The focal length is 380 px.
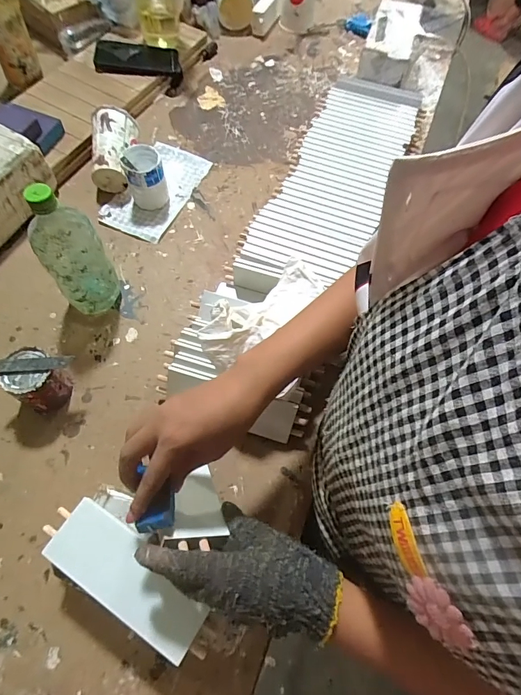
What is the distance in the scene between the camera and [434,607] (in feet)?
0.69

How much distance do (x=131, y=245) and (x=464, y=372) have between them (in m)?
0.61

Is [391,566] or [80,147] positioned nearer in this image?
[391,566]

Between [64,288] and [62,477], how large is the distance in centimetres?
25.7

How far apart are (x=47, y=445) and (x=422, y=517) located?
0.48 metres

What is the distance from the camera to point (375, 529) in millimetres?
270

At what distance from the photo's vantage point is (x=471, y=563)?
0.19m

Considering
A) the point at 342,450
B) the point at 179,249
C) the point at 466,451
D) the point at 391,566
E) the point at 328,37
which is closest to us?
the point at 466,451

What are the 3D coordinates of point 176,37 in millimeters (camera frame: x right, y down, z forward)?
(-215, -791, 973)

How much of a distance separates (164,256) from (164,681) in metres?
0.58

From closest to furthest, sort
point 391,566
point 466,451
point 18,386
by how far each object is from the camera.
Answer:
1. point 466,451
2. point 391,566
3. point 18,386

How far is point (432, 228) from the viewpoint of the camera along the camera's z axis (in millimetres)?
254

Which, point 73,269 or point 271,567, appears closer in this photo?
point 271,567

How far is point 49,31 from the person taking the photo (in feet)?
3.00

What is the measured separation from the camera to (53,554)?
0.39m

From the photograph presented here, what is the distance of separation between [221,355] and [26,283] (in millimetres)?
393

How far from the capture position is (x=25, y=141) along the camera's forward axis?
2.083ft

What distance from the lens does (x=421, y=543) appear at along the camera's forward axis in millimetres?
216

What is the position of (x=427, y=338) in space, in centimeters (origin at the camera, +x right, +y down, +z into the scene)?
(10.1, -0.5, 23.1)

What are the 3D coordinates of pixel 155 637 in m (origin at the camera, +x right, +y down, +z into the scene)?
(-0.099, 0.275, 0.363)

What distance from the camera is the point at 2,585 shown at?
44.8 cm

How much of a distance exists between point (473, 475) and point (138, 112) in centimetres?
96.8

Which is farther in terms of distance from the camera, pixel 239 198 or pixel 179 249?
pixel 239 198
